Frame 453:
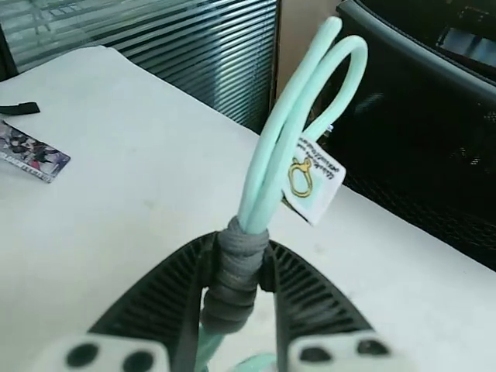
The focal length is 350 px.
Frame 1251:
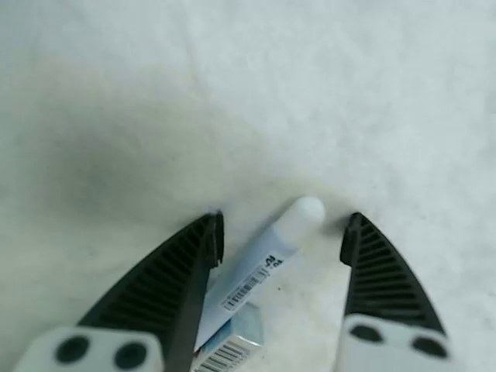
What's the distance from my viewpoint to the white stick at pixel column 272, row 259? 131 millimetres.
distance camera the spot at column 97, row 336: 76 millimetres.
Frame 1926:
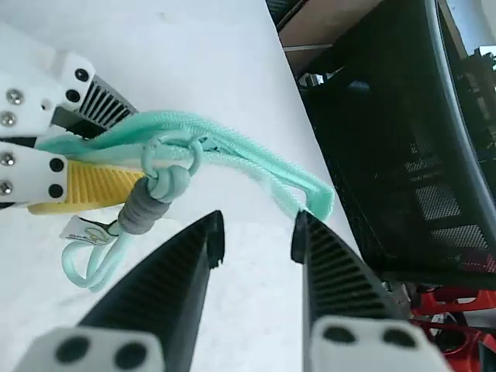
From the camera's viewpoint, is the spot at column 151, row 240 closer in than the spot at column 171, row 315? No.
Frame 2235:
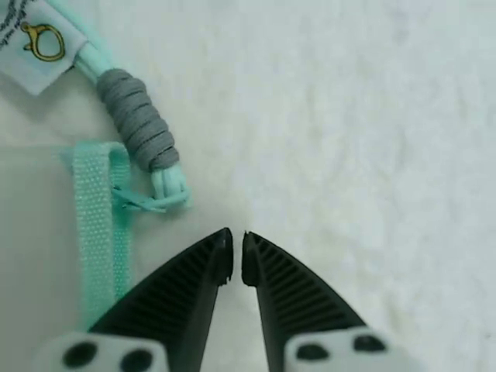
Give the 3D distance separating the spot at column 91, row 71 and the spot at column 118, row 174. 45 millimetres.
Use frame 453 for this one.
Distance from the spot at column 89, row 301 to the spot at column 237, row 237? 313 millimetres.
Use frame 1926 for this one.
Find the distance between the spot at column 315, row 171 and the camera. 531 millimetres.
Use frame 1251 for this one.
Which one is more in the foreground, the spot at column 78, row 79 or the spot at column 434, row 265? The spot at column 78, row 79.
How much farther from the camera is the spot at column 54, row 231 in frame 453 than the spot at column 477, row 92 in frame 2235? 264 millimetres.
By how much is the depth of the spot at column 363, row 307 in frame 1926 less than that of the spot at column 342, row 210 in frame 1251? 40 millimetres.
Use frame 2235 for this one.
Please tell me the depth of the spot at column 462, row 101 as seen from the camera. 154 millimetres.
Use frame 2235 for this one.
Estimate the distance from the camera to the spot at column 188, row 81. 158 millimetres.
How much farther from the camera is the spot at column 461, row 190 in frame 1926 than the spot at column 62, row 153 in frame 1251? 385 millimetres.
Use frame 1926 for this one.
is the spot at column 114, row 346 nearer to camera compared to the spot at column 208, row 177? Yes.
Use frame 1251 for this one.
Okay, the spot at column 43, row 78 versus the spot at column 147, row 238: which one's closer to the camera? The spot at column 43, row 78.
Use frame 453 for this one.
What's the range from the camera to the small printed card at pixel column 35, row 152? 482 millimetres.
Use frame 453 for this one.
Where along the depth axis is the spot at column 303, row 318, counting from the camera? 92 millimetres.
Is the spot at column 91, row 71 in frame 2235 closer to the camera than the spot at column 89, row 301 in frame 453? Yes.
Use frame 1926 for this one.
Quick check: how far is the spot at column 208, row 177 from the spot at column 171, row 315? 332 millimetres.
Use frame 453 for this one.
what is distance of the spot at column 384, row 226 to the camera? 476 millimetres.
